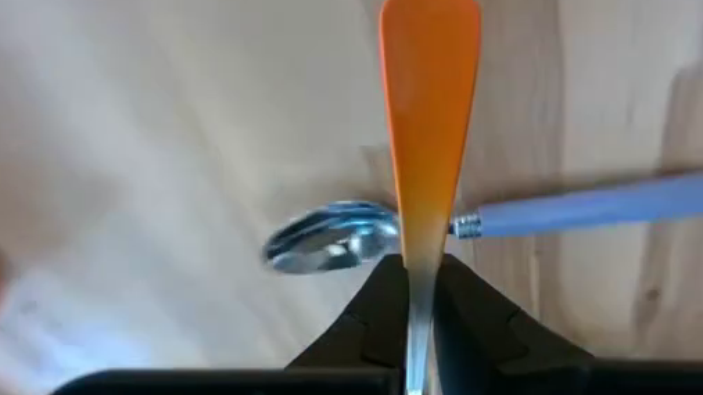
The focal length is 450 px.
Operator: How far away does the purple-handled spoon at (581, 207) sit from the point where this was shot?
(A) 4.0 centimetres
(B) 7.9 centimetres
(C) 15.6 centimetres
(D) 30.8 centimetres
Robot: C
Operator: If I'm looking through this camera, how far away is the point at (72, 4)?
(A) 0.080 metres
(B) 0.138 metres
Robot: B
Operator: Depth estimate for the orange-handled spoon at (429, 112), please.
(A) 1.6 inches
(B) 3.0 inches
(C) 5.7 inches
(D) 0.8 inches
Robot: B
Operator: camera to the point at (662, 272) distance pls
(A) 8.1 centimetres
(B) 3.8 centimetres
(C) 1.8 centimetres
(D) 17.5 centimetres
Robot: D
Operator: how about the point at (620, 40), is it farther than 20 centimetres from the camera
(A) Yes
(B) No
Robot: B
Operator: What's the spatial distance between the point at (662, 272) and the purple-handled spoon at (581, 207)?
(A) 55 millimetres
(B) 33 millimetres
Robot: A
